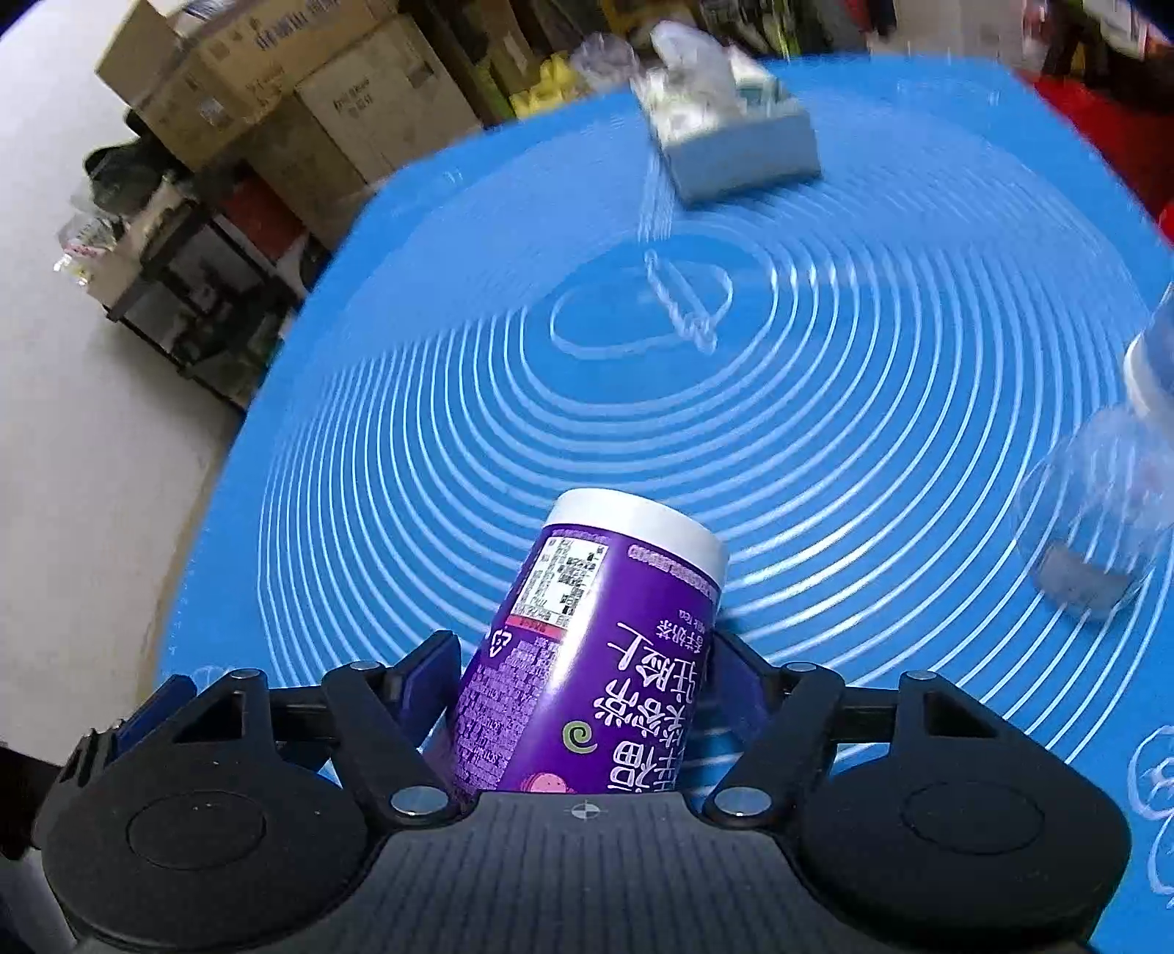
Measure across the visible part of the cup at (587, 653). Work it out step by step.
Actual size: about 5.1 cm
Edge pixels: (490, 629), (699, 682)
Size in the image = sqrt((699 - 490)^2 + (682 - 629)^2) = 216 px
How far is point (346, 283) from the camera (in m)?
0.437
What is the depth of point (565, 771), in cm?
10.5
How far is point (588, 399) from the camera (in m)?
0.254
